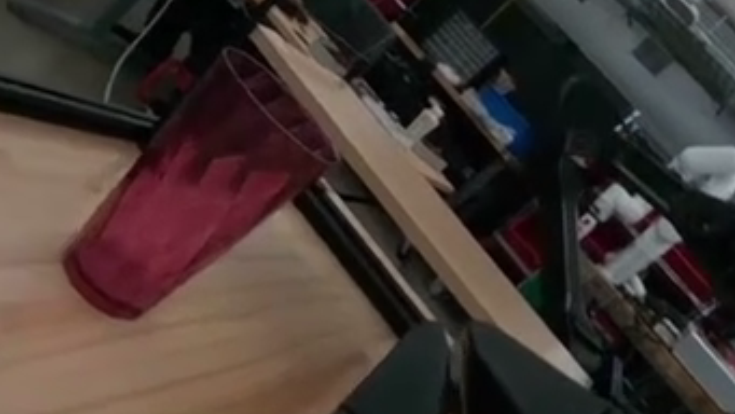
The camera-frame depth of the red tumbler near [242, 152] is 15 inches.
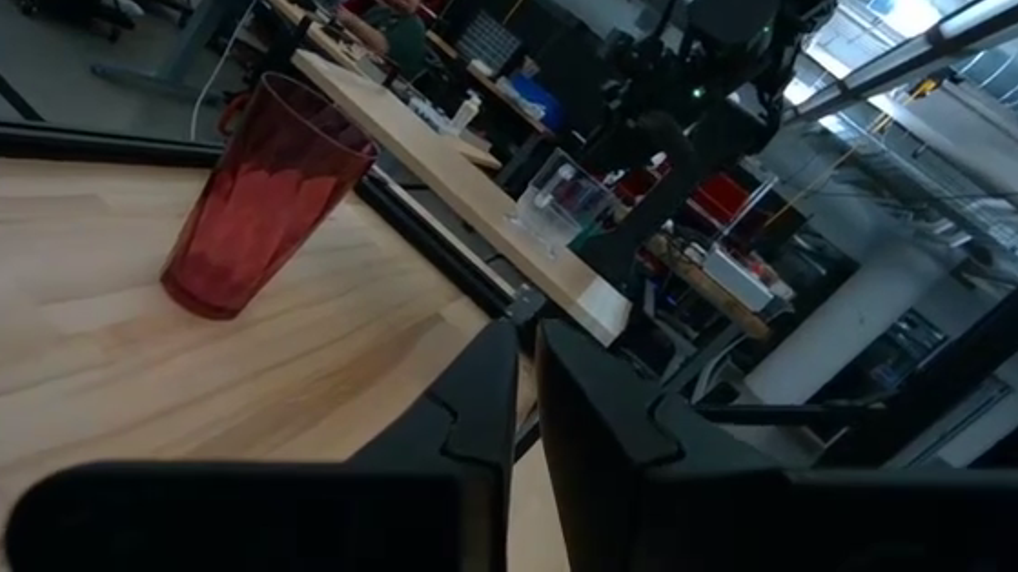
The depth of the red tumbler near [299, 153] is 14 inches.
